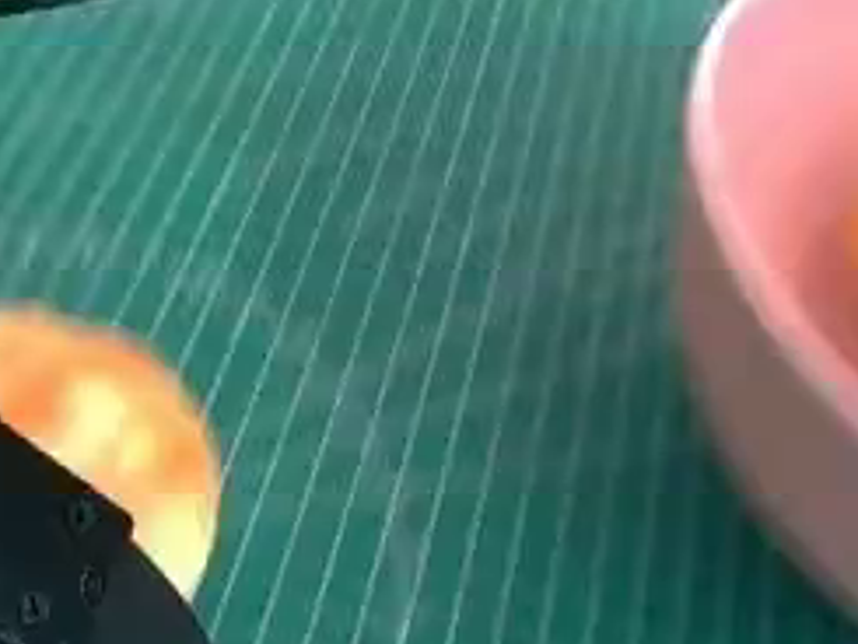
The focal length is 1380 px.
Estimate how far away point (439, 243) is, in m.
0.373
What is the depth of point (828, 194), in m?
0.348
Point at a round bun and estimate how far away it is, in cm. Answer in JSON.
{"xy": [89, 393], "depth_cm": 26.8}
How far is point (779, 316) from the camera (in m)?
0.239
